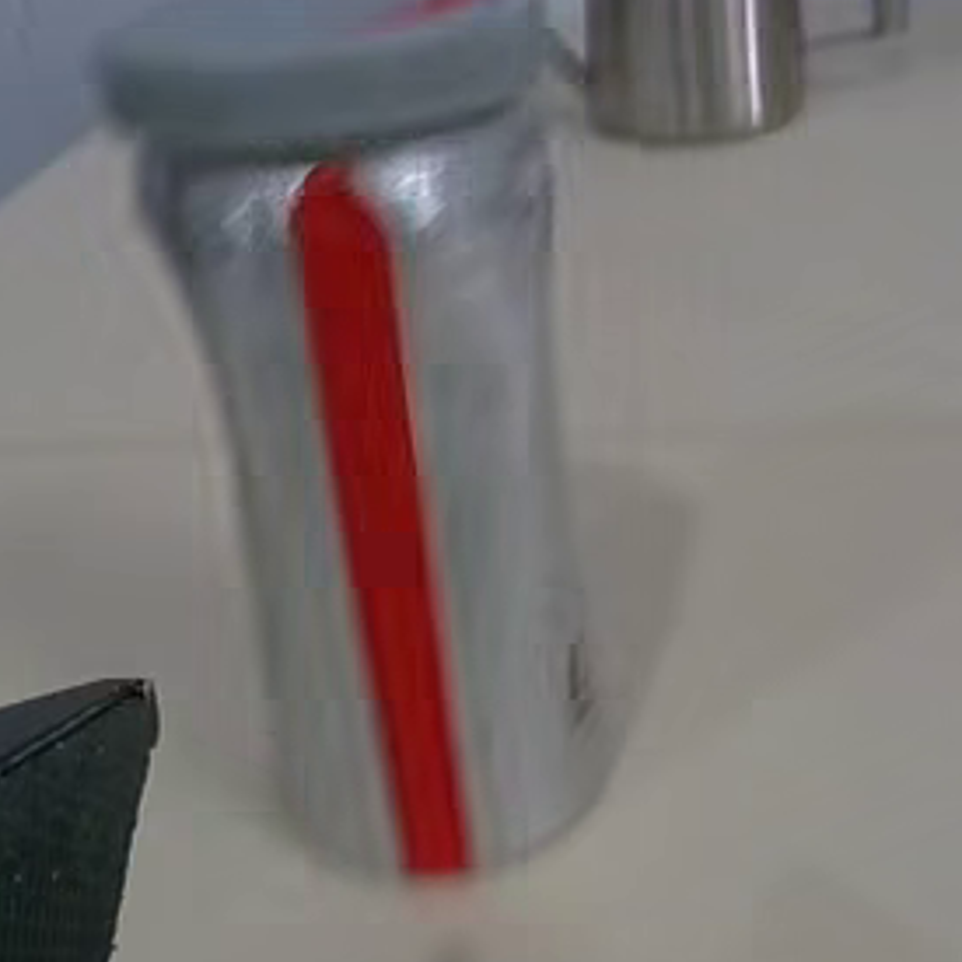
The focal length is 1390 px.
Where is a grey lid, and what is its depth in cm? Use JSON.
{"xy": [355, 50], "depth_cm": 14.5}
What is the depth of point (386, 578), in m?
0.17
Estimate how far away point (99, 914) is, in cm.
9.0
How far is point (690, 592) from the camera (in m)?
0.24
